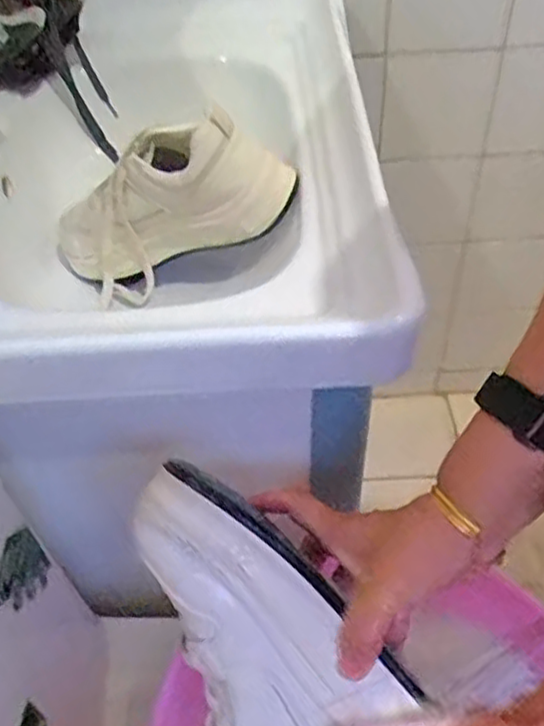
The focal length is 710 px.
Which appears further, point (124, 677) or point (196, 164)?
point (124, 677)

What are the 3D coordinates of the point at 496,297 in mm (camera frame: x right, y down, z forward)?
(402, -116, 1275)

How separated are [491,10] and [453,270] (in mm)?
448

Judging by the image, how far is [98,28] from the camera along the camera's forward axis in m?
0.832

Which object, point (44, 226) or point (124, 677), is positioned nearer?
point (124, 677)

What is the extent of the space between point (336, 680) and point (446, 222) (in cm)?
95.4

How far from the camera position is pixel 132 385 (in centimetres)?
49.2

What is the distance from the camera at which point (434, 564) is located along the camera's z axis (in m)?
0.391

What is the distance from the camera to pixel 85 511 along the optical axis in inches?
23.80

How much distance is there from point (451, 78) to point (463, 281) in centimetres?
38.8

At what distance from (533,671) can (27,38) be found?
76.2 centimetres

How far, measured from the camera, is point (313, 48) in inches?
32.04

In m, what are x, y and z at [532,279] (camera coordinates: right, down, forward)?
(0.461, -0.146, 1.262)

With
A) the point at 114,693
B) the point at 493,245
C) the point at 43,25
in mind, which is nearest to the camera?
the point at 114,693

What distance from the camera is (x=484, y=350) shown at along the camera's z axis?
1.304 m

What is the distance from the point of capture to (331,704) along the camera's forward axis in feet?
1.270

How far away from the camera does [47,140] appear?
79.7 centimetres

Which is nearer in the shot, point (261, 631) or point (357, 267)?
point (261, 631)

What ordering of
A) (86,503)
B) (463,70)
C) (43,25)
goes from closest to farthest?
(86,503), (43,25), (463,70)

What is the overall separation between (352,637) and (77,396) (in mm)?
251

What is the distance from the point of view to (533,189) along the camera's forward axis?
3.755 ft

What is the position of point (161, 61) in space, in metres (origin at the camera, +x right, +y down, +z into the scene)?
(-0.145, -0.393, 0.943)

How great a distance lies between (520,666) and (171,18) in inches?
34.43
